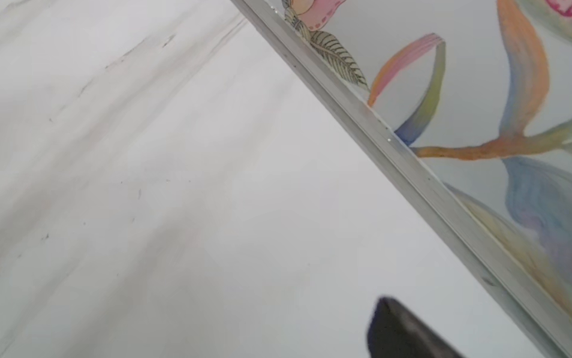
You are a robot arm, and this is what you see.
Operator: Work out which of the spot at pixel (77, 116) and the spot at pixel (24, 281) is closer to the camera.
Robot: spot at pixel (24, 281)
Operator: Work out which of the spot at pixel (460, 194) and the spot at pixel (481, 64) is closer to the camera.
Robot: spot at pixel (481, 64)
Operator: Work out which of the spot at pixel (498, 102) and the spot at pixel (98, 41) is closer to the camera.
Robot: spot at pixel (98, 41)
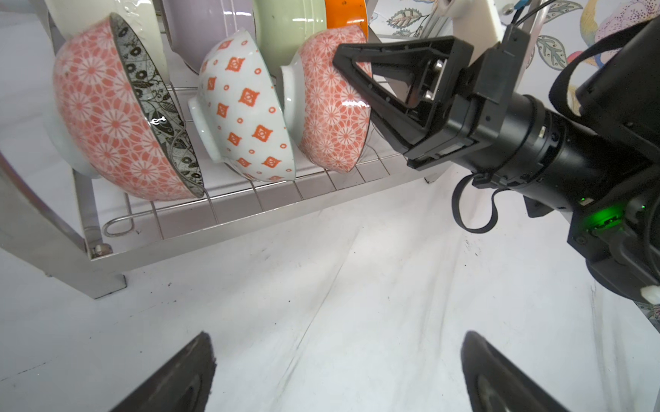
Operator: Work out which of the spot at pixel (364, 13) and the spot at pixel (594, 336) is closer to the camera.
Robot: spot at pixel (364, 13)
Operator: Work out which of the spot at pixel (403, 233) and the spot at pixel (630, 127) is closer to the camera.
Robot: spot at pixel (630, 127)
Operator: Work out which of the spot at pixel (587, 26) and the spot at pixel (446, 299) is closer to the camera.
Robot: spot at pixel (446, 299)
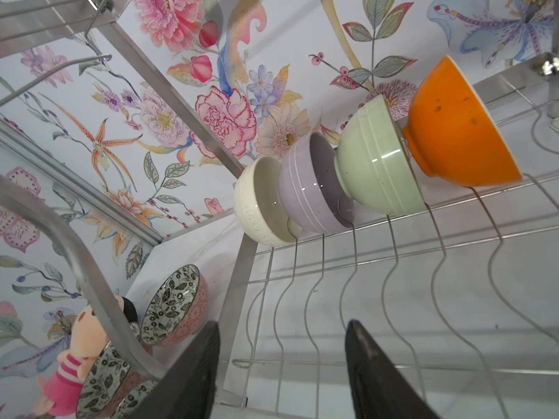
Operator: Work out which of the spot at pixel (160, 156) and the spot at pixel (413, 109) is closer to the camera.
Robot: spot at pixel (413, 109)
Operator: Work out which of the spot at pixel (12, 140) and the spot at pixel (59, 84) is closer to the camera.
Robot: spot at pixel (59, 84)
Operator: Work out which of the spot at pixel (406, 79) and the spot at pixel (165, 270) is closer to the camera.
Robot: spot at pixel (406, 79)
